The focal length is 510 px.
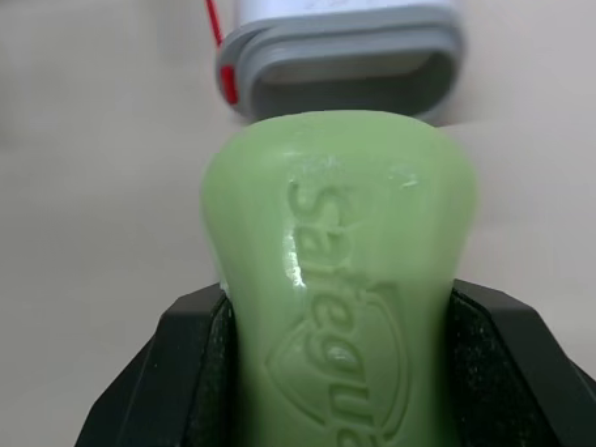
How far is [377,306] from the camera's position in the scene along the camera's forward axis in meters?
0.08

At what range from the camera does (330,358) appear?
0.247 ft

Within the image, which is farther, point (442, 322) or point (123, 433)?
point (442, 322)

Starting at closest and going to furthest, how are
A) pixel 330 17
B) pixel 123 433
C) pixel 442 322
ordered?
pixel 123 433, pixel 442 322, pixel 330 17

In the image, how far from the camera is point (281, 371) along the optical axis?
76mm

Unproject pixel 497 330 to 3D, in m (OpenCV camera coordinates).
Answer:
(0.027, 0.015, 0.070)

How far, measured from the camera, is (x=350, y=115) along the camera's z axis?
9.5 centimetres

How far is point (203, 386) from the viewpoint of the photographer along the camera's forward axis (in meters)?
0.06

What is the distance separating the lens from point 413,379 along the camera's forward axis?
7.6cm

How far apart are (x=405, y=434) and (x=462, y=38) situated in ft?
0.30

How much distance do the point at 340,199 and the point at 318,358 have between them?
0.03 m

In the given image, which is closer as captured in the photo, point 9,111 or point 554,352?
point 554,352

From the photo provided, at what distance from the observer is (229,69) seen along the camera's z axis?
0.13m

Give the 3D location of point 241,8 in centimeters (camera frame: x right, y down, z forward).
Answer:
(-1.4, -5.3, 13.0)

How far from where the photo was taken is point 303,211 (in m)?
0.08

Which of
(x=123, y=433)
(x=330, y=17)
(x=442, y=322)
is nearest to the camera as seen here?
(x=123, y=433)

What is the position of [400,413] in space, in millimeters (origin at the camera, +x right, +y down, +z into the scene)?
(15, 28, 74)

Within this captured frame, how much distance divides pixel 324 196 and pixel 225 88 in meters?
0.06

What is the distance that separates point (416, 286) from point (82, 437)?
52 millimetres

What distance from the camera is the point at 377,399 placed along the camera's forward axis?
0.243ft

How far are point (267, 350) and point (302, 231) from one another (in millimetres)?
19

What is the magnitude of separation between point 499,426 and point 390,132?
0.166 feet

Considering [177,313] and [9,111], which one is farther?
[9,111]
